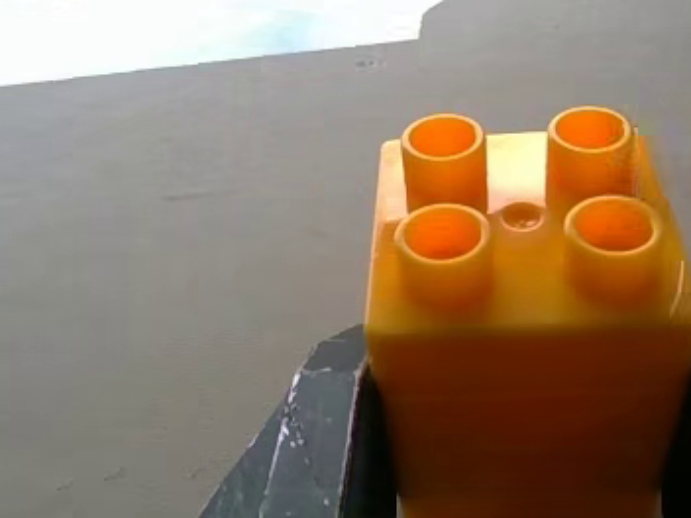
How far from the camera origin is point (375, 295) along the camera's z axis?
76 millimetres

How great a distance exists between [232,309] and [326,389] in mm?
70

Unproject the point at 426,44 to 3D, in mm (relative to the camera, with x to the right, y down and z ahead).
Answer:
(22, -58, 209)

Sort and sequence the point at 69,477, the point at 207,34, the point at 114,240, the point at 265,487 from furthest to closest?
1. the point at 207,34
2. the point at 114,240
3. the point at 69,477
4. the point at 265,487

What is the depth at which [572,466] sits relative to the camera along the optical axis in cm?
8.3

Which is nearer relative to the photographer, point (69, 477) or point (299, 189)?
point (69, 477)

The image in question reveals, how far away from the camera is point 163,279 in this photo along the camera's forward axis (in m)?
0.154

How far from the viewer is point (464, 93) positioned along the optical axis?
0.620 feet

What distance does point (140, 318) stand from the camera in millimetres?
145

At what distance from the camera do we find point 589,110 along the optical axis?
0.269ft

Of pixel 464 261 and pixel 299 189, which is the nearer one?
pixel 464 261

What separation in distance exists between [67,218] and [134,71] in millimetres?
65

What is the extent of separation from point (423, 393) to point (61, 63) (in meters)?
0.195

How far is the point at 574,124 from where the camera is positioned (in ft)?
0.273

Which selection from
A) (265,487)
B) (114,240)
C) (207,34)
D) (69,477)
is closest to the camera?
(265,487)

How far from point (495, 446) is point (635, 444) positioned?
15mm

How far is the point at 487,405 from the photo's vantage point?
0.077 m

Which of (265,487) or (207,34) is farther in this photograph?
(207,34)

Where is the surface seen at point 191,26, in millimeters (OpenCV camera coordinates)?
(-45, -69, 240)

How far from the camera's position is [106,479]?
0.118m

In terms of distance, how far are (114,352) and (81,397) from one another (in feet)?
0.033

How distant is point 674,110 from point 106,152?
13.4cm

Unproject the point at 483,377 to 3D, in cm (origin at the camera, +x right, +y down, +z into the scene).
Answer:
(1.4, 1.2, 7.4)
